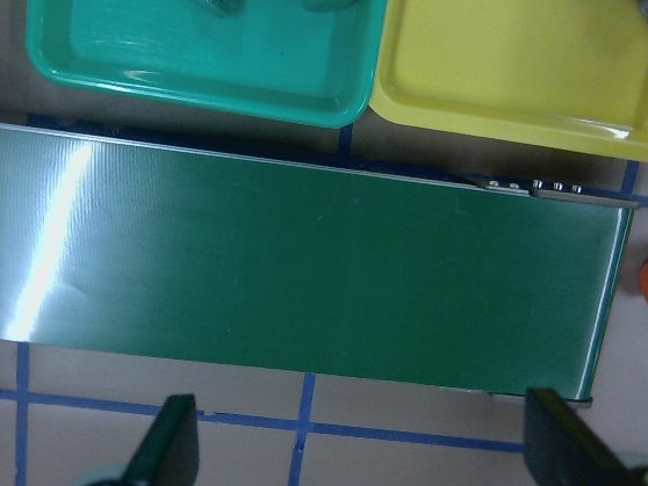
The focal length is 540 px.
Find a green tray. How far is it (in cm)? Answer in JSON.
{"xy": [117, 23], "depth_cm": 40.4}
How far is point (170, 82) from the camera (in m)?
0.402
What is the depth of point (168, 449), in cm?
11.9
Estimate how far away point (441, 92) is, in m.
0.422
